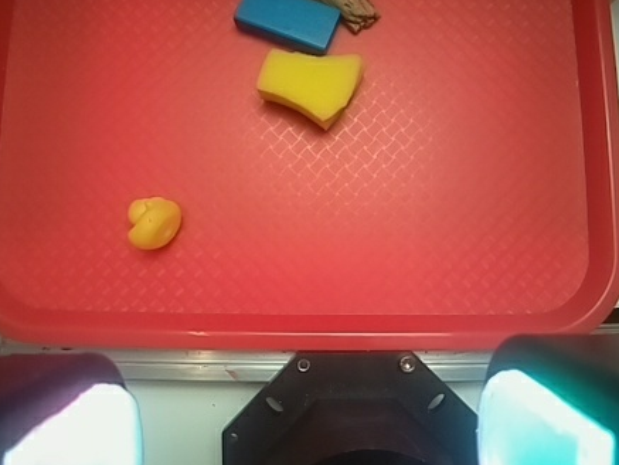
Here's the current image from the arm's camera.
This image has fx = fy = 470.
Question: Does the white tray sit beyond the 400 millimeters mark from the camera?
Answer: White tray not visible

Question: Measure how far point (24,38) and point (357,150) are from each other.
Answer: Around 235 millimeters

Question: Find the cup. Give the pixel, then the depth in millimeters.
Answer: Can't see any cup

